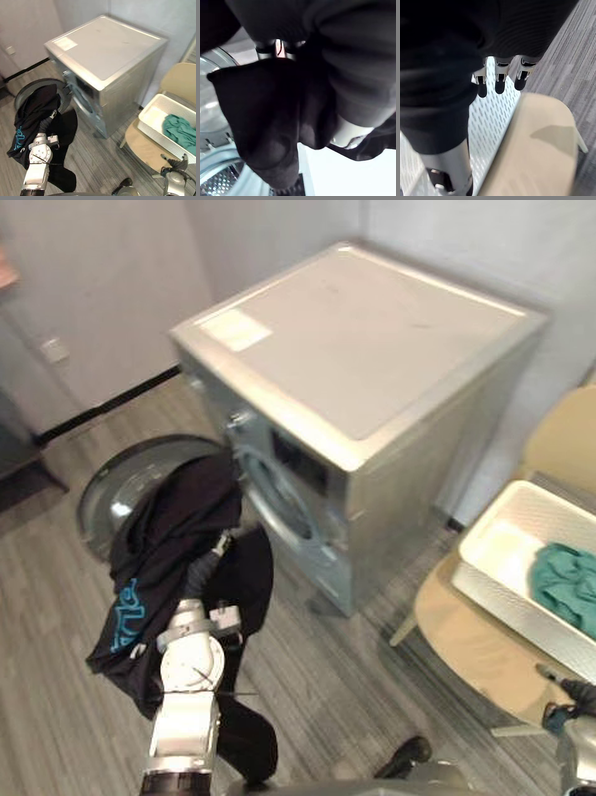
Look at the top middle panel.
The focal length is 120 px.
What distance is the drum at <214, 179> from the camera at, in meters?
0.392 m
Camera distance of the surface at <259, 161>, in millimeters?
77 mm
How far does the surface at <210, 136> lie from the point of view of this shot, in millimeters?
452 mm
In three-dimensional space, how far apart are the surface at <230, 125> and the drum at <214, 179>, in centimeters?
45.2 cm
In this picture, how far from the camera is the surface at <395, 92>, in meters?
0.050 m
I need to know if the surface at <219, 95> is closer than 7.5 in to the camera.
yes
